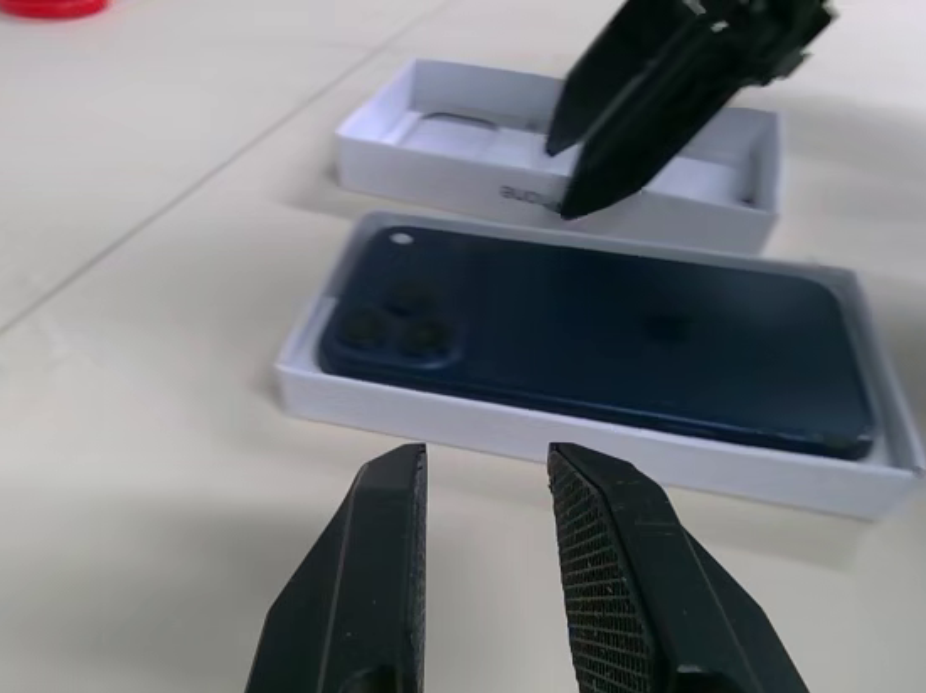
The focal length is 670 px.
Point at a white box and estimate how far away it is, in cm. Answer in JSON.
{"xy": [861, 488], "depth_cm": 17.2}
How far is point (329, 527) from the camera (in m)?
0.07
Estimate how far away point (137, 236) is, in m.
0.28
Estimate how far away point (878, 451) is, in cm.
18.0
